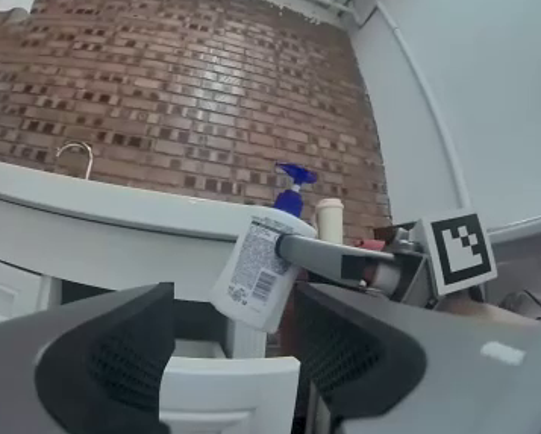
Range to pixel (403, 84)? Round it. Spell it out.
one hundred thirteen centimetres
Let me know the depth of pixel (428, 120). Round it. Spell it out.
one hundred two centimetres
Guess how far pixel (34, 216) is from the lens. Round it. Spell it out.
twenty-three centimetres
